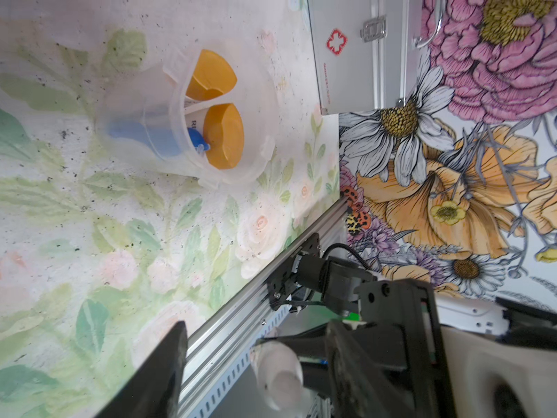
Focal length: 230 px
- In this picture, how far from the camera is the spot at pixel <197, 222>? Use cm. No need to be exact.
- Estimated at 29 centimeters.
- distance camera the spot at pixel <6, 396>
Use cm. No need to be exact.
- 16 centimeters, roughly.
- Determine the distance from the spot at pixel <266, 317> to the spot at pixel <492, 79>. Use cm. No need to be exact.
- Somewhere around 62 centimeters.
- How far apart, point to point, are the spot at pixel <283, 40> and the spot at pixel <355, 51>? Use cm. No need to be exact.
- Just about 14 centimeters.
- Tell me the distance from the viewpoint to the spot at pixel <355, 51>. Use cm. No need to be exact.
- It's about 43 centimeters away.
